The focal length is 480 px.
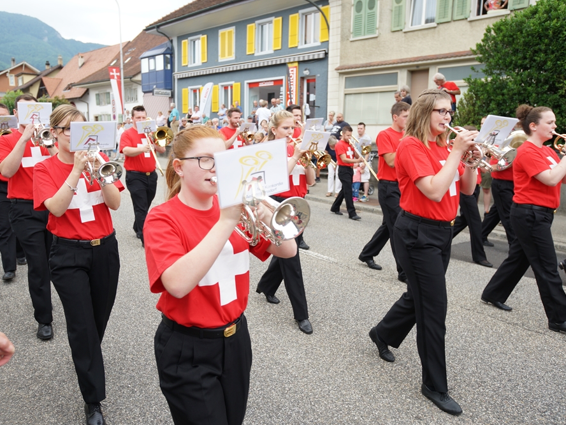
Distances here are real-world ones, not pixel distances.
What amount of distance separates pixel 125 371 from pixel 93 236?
1.19 metres

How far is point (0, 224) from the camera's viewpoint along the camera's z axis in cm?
568

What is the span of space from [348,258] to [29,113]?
453 centimetres

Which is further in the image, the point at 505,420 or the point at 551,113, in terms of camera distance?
the point at 551,113

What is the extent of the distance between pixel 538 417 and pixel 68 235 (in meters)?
3.37

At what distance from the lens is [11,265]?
577 cm

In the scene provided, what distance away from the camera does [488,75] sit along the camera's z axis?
39.4ft

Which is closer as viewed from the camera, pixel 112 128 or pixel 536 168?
pixel 112 128

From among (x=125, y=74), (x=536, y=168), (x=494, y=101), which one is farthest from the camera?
(x=125, y=74)

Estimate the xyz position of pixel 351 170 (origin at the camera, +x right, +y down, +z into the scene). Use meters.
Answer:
(1.46, -0.91, 10.24)

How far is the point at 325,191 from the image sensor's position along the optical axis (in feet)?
47.9

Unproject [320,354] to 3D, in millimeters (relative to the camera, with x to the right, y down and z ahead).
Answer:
(314, 1199, 4040)

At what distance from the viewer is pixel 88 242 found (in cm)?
319

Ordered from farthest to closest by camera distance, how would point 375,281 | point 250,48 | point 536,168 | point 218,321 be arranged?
1. point 250,48
2. point 375,281
3. point 536,168
4. point 218,321

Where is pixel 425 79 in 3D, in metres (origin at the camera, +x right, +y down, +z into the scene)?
(4.98, -4.65, 16.84)

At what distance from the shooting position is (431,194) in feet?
10.5

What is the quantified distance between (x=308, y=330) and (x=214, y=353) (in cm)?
254

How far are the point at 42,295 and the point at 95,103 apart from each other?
1843 inches

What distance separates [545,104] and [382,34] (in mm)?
8288

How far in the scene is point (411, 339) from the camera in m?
4.38

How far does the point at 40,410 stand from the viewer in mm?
3192

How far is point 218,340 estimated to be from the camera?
2.02 metres

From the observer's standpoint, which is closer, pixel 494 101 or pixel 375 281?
pixel 375 281
